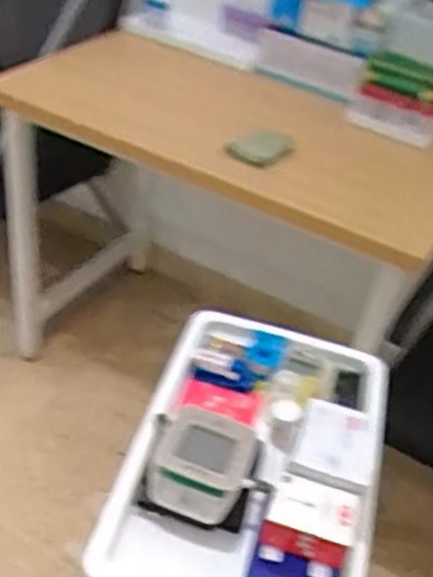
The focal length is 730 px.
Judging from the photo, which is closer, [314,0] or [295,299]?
[314,0]

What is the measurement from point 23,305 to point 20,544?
67.4 centimetres

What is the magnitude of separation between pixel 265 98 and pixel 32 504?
0.94m

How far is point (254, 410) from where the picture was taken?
915mm

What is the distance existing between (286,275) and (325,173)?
65.2 centimetres

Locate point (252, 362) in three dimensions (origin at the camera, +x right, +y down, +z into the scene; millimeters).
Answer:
(47, 98, 954)

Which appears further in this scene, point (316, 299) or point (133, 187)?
point (316, 299)

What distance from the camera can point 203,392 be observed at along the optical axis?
36.64 inches

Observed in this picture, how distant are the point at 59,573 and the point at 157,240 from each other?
3.097ft

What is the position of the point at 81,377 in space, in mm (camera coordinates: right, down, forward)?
(-340, 224, 1807)

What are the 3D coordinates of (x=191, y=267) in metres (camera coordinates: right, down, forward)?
(-0.070, -0.059, 2.066)

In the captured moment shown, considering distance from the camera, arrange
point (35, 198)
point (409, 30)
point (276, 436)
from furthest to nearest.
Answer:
1. point (35, 198)
2. point (409, 30)
3. point (276, 436)

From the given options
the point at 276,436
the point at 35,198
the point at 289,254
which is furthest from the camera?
the point at 289,254

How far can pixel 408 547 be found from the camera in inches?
57.33

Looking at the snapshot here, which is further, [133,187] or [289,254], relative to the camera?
[289,254]

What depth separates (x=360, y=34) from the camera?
4.691 ft

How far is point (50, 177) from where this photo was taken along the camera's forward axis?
64.54 inches

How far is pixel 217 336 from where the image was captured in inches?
39.32

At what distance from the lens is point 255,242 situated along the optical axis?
6.682 ft

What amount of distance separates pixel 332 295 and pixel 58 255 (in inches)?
32.24

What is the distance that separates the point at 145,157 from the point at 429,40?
56.4cm

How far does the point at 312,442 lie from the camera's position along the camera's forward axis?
75.5cm

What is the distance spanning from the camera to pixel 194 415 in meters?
0.79
